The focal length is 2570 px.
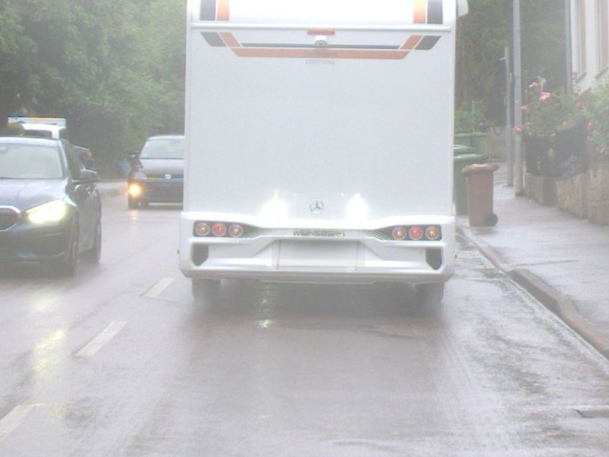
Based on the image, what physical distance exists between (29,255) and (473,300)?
742cm

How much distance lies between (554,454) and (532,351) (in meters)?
5.64

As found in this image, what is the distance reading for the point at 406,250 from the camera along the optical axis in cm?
2036

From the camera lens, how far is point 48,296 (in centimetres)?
2329

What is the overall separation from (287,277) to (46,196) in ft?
22.9

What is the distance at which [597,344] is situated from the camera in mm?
18862

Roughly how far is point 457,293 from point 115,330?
3005mm

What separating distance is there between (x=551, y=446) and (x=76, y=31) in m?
43.4

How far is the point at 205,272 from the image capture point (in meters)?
20.4

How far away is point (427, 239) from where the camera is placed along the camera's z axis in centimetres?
2032

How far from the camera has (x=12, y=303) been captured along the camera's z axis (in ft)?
72.9

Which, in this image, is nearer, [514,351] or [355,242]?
[514,351]

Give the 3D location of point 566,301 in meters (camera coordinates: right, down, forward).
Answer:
(2.24, 0.62, 21.98)

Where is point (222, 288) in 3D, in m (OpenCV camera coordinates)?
(-0.66, 0.47, 20.62)

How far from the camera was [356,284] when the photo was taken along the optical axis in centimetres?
2042

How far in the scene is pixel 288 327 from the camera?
20.4 metres

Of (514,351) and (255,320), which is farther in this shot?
(255,320)

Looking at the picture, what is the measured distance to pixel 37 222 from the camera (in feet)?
87.6

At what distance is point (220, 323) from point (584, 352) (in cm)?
374

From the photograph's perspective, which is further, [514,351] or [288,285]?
[288,285]

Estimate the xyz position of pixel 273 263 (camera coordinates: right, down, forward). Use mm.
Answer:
(-246, 276, 20397)
